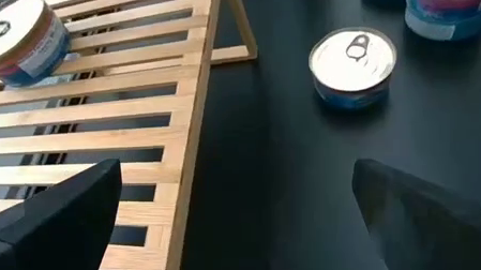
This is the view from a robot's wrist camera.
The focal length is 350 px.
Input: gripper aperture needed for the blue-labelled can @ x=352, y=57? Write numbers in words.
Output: Eighty-one millimetres
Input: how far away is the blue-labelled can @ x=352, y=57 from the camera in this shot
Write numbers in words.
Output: Three hundred seventy-two millimetres
